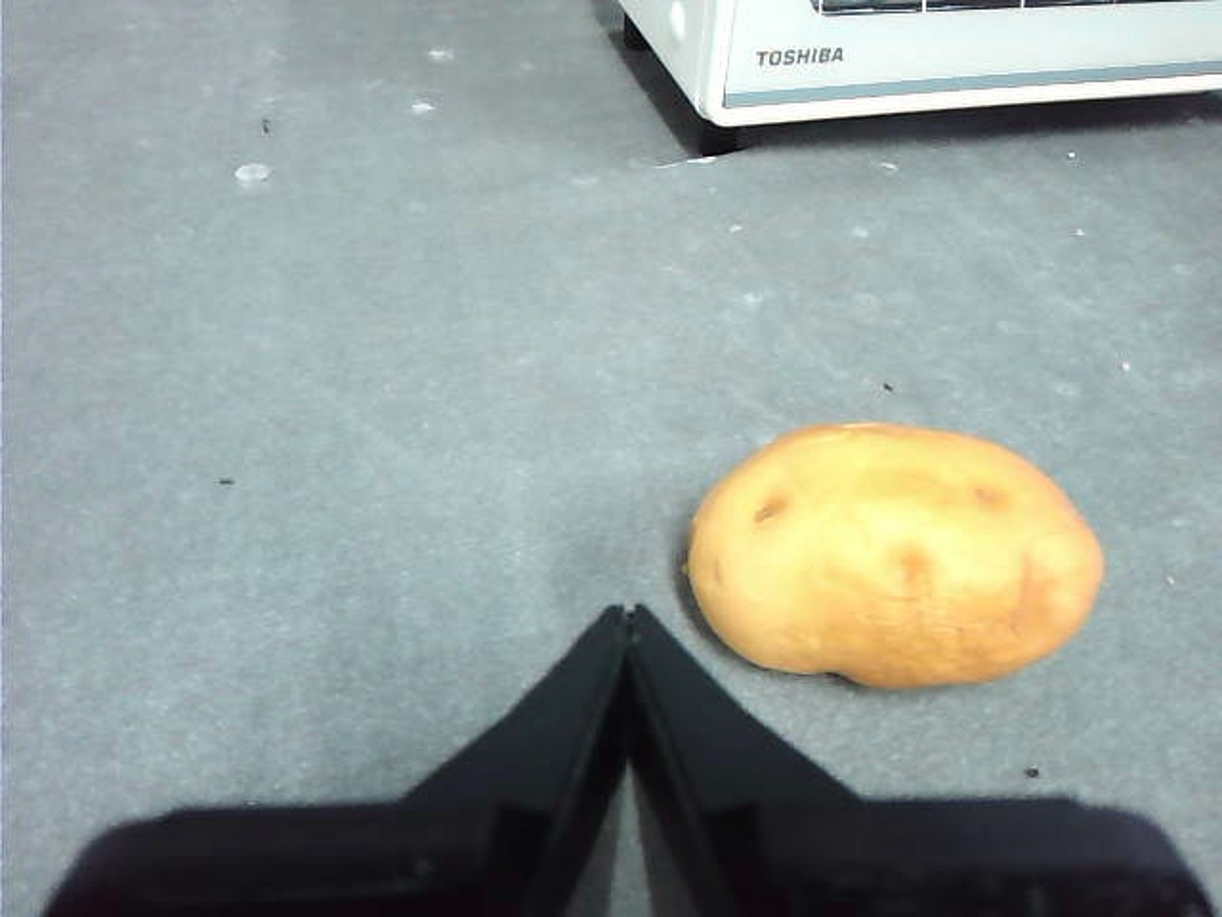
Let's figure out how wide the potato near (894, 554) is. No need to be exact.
6 centimetres
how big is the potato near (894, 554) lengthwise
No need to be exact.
9 centimetres
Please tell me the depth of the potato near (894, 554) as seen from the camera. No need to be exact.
19 centimetres
